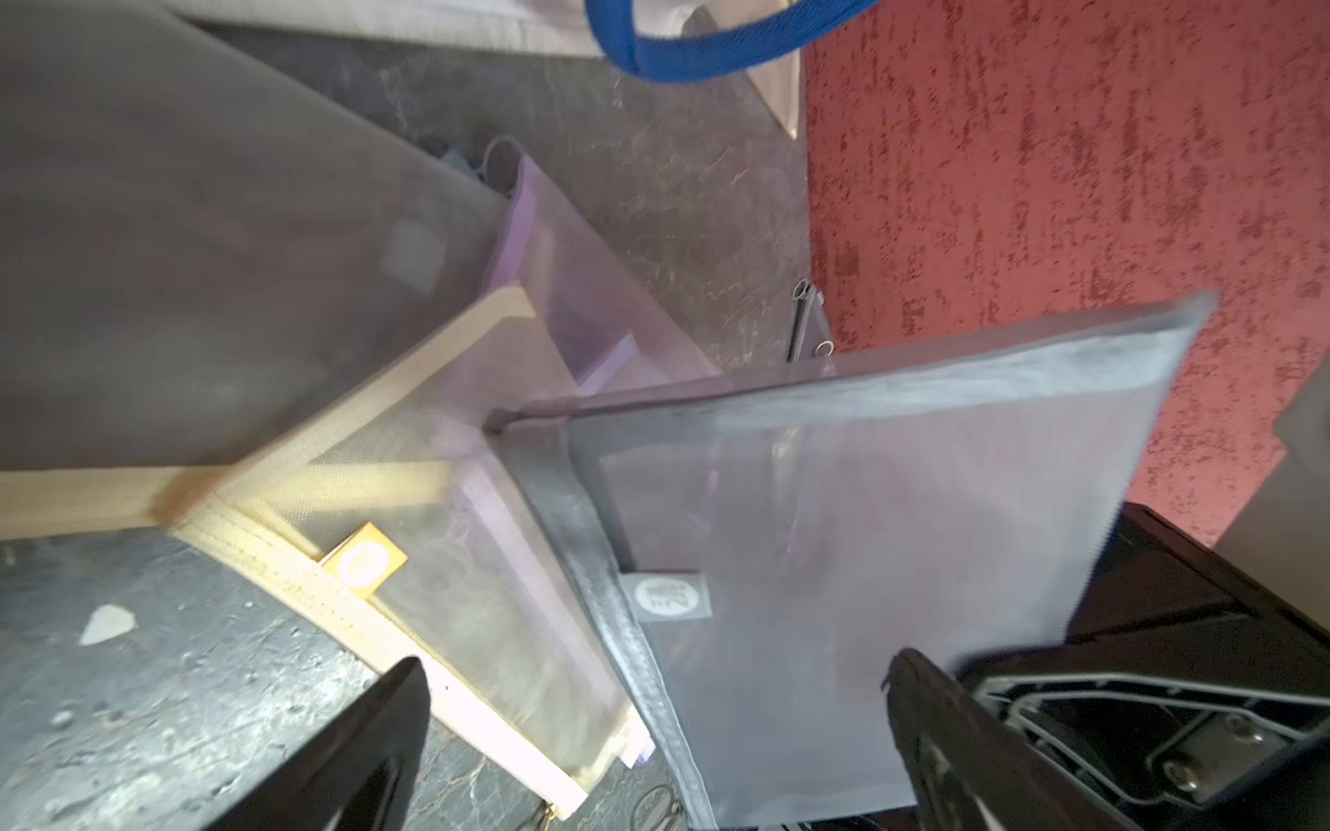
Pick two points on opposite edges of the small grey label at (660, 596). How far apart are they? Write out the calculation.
True size ≈ 1.8 cm
Edge pixels: (630, 598), (707, 593)
Size in the image = √((707 − 630)² + (598 − 593)²) = 77 px
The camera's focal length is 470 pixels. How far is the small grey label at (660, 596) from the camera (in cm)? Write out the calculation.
Depth = focal length × true size / size in the image = 470 × 1.8 / 77 = 11.0 cm
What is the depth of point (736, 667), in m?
0.127
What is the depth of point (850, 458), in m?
0.088
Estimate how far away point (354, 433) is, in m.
0.153
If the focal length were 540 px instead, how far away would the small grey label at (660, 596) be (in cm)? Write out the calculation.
Depth = focal length × true size / size in the image = 540 × 1.8 / 77 = 12.6 cm
